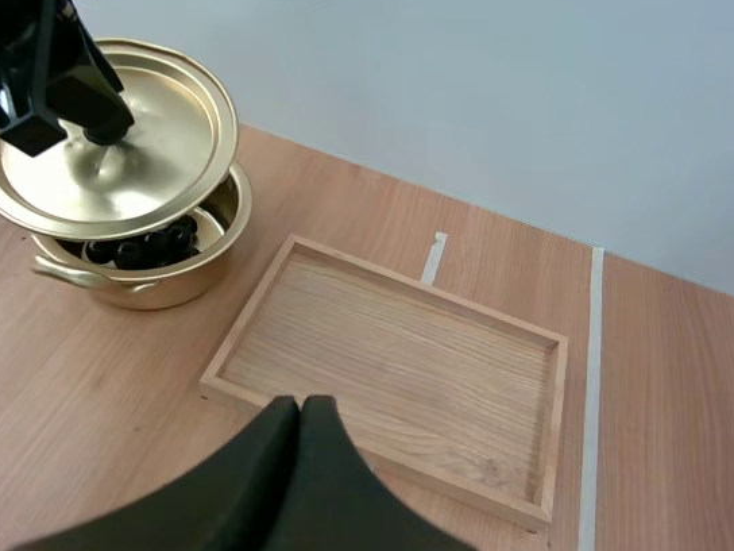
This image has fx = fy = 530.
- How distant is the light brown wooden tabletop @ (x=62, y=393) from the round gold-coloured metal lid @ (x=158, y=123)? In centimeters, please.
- About 20.5 cm.
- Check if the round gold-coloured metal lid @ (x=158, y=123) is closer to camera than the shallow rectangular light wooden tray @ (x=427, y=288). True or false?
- True.
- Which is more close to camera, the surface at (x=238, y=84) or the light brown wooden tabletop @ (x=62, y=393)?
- The light brown wooden tabletop @ (x=62, y=393).
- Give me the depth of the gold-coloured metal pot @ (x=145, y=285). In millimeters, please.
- About 371 mm.
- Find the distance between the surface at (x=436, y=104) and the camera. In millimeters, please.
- About 495 mm.
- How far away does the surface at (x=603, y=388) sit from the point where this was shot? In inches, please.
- About 17.8 in.
